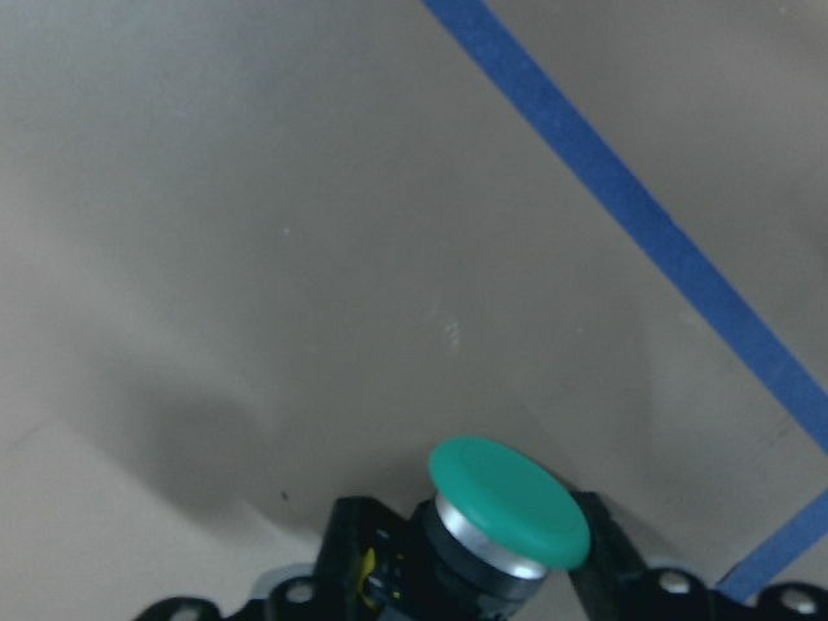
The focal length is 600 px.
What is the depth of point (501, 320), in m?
0.145
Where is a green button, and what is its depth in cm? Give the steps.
Location: (496, 485)
Edge pixels: (447, 443), (583, 562)
Size in pixels = √((583 − 447)² + (562 − 443)²) = 181 px
Real size ≈ 3.9 cm
Distance from the camera = focal length × real size ÷ size in pixels = 600 × 3.9 ÷ 181 = 12.9 cm
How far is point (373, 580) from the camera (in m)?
0.126
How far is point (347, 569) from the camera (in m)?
0.121
